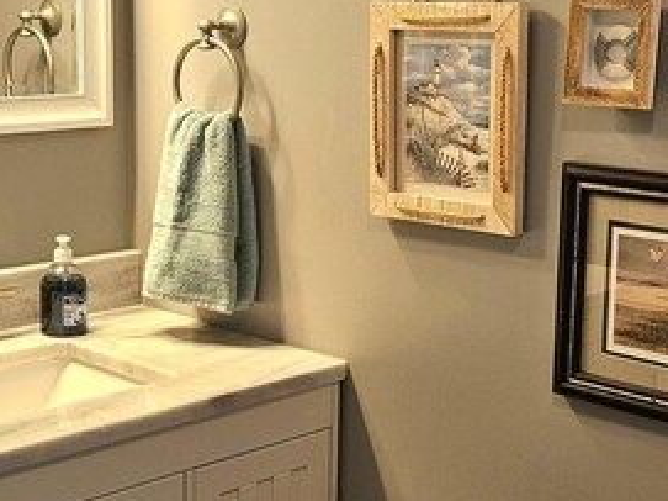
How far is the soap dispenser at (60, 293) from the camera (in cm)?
251.2
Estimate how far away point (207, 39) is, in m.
2.498
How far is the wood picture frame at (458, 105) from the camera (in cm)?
216.0
